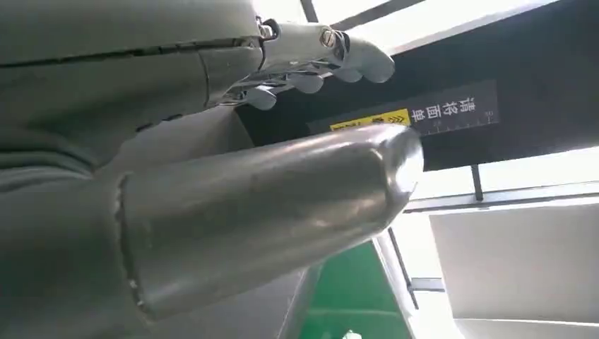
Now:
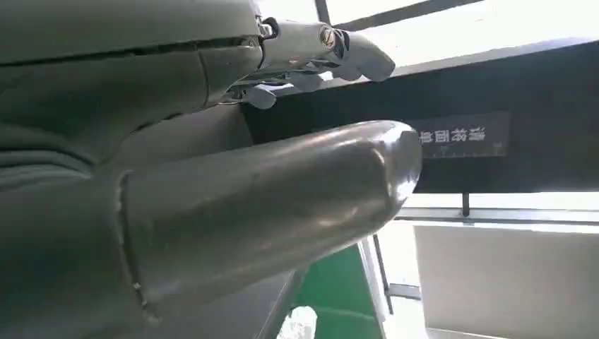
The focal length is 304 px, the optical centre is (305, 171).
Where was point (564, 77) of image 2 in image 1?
[543, 38]
